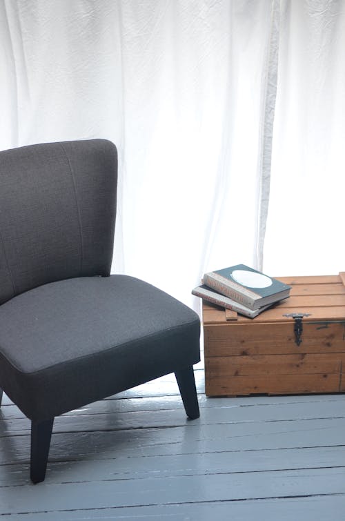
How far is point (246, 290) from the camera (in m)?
2.18
